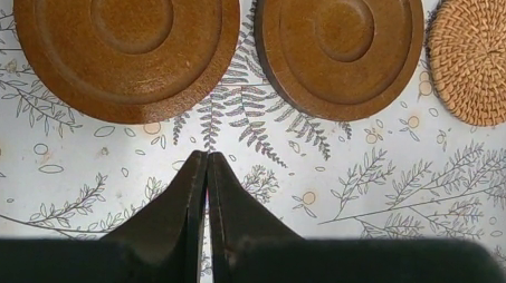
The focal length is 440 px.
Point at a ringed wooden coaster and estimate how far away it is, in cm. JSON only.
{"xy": [127, 13], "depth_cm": 21.3}
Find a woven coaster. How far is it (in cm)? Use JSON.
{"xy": [485, 38], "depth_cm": 29.0}
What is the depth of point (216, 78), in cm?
22.4
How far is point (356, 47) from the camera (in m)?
0.257
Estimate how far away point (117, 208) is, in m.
0.227
